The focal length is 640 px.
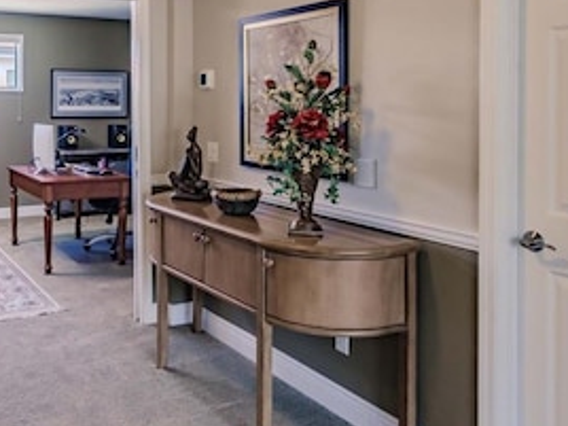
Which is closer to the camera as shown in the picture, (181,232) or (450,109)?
(450,109)

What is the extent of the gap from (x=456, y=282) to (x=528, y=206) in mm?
386

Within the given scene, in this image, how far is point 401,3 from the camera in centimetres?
261

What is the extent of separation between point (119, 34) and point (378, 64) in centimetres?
601

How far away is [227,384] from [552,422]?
1464 mm

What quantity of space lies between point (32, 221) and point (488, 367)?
19.8ft

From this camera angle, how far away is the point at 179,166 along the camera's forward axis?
4.05 m

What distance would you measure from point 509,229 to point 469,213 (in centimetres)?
14

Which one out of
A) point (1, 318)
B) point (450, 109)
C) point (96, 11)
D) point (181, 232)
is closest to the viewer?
point (450, 109)

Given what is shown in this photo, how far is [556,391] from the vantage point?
241 cm

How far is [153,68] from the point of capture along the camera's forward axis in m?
3.85

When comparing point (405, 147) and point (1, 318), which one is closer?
point (405, 147)

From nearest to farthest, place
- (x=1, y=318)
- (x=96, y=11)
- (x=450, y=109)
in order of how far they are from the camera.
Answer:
(x=450, y=109) → (x=1, y=318) → (x=96, y=11)

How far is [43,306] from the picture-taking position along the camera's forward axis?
4.27 metres

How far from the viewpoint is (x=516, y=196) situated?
7.84ft

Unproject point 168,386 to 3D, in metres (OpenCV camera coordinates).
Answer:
(-0.59, 0.85, 3.24)

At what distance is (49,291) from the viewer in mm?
4608

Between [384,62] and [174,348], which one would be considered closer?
[384,62]

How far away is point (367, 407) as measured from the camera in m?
2.99

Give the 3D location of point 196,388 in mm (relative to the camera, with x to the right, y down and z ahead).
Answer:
(-453, 847, 3245)

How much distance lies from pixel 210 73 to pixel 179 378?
5.73 ft

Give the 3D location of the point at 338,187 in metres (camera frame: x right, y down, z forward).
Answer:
(0.22, -0.13, 2.96)

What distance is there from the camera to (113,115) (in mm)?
7994
